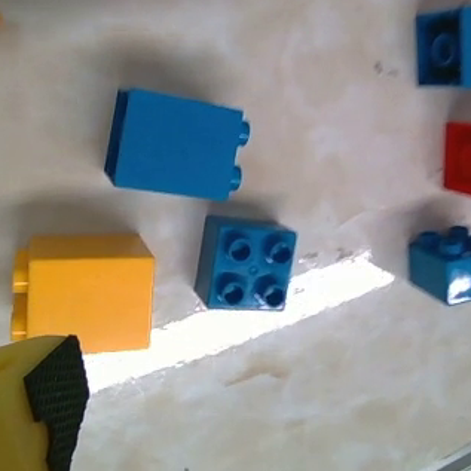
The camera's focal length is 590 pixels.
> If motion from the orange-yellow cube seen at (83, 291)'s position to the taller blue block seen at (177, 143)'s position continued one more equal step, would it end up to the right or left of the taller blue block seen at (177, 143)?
right
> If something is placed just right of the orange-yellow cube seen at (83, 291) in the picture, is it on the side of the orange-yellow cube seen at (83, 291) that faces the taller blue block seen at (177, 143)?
yes
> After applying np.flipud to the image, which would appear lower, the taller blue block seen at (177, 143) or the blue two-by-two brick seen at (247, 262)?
the taller blue block
